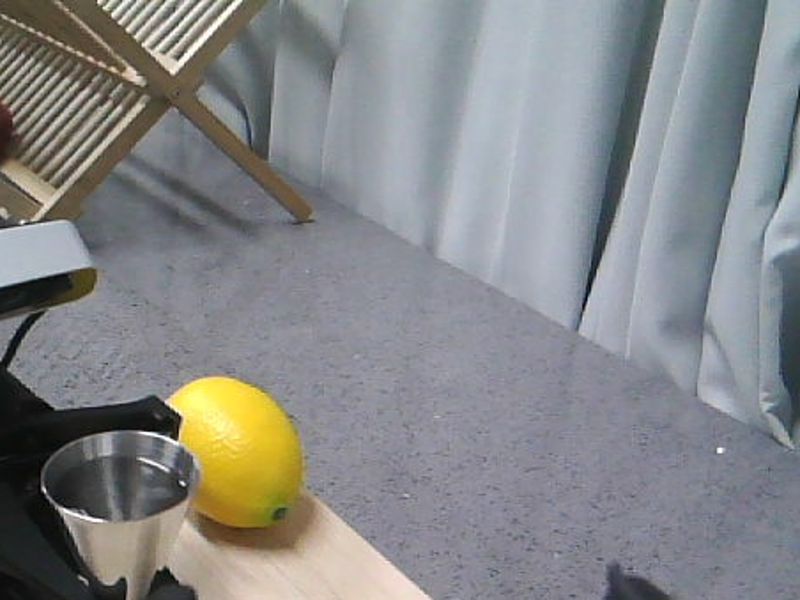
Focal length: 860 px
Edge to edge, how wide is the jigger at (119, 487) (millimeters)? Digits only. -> 45
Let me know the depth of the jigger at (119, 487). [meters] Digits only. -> 0.285
